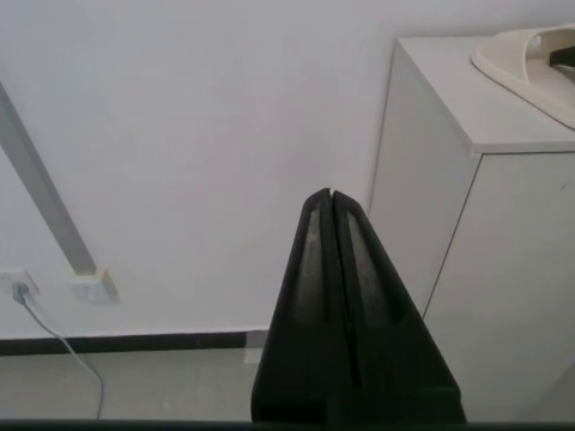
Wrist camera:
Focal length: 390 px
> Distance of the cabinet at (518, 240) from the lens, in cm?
33 centimeters
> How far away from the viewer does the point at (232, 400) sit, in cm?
84 centimeters
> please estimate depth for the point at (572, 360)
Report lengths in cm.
51 centimeters
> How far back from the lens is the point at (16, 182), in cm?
61 centimeters
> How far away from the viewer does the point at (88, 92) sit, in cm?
51 centimeters
